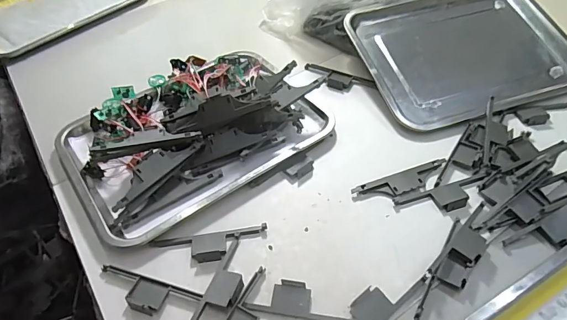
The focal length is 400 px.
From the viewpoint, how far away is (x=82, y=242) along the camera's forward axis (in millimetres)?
493

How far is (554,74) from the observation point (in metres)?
0.66

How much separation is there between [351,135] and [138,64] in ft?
1.42

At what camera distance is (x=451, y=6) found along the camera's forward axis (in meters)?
0.74

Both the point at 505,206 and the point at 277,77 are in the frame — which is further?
the point at 277,77

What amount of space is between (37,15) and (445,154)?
35.42 inches

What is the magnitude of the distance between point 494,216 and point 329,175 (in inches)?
8.13

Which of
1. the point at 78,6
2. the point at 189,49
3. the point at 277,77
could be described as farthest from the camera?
the point at 78,6

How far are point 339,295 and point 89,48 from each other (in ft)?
2.19

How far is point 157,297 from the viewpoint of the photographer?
0.43 metres

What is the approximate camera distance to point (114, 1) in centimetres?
88.2

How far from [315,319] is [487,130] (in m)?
0.36

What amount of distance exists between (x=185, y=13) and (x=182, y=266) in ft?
1.95

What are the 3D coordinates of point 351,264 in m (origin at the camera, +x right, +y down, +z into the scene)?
(0.077, 0.118, 0.454)

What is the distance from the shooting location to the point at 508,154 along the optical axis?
53.3 cm

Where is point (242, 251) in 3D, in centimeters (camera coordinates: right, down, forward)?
(-4.8, 10.7, 47.0)

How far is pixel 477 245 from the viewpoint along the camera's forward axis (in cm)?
44.7

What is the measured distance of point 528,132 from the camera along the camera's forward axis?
568 millimetres

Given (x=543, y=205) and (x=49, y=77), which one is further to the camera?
(x=49, y=77)

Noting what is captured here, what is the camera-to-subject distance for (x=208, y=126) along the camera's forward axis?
53.9 cm

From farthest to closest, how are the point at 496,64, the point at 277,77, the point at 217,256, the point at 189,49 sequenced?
the point at 189,49 → the point at 496,64 → the point at 277,77 → the point at 217,256

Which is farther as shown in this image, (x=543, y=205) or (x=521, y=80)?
(x=521, y=80)

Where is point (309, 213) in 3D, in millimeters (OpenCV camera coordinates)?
(32, 68, 502)
